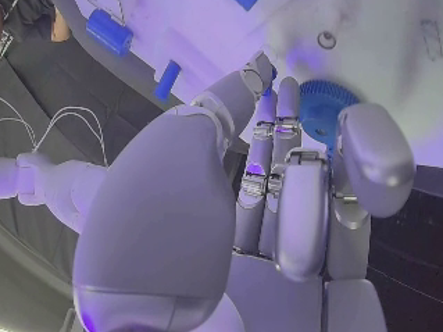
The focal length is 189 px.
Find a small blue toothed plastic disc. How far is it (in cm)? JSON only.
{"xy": [324, 107], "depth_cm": 11.1}
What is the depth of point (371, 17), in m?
0.062
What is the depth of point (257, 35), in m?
0.116
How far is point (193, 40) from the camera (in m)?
0.163
